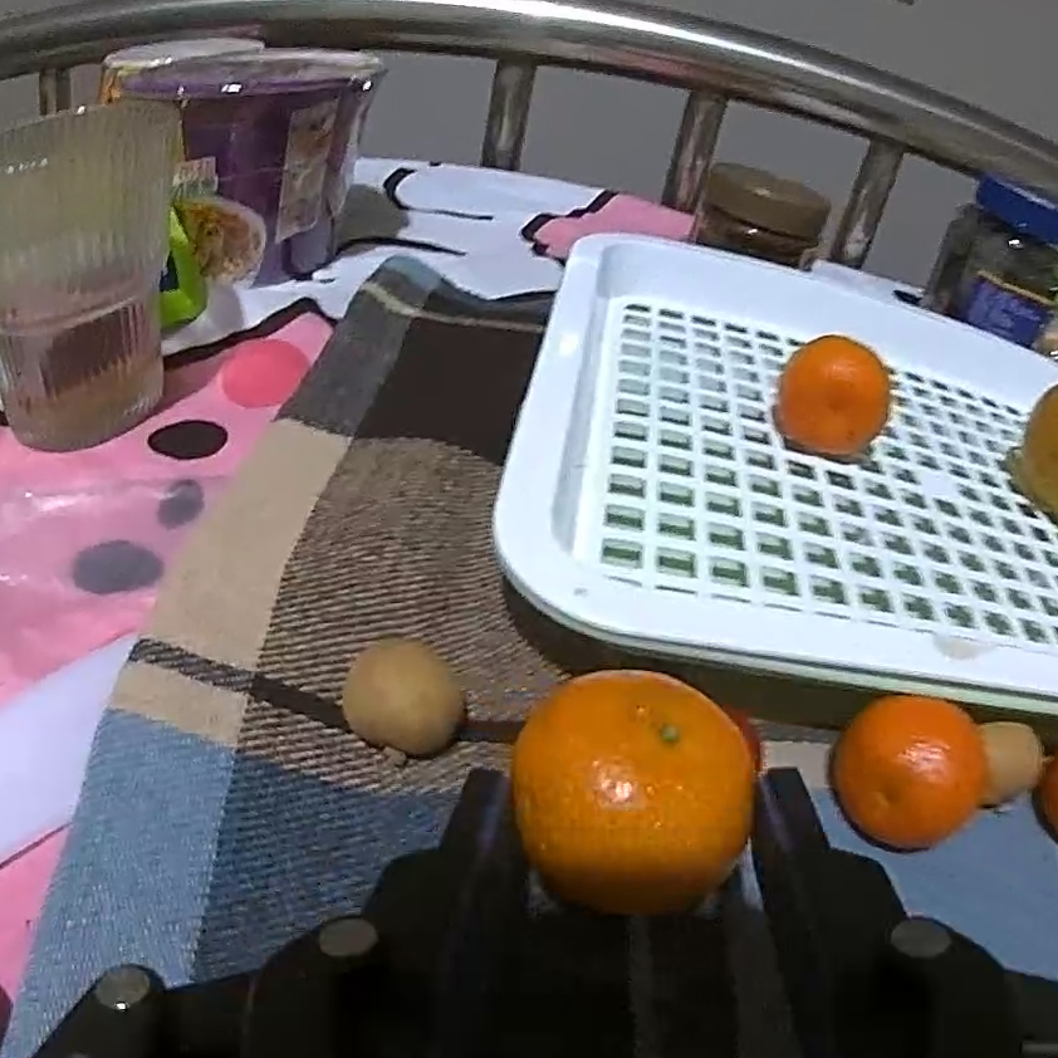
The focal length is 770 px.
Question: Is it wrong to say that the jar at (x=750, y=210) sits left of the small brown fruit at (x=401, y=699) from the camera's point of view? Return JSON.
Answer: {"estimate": "yes"}

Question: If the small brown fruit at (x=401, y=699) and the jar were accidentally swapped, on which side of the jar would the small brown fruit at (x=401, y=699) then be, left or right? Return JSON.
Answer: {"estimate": "right"}

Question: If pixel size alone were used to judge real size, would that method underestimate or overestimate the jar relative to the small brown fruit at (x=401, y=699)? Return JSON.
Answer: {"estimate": "underestimate"}

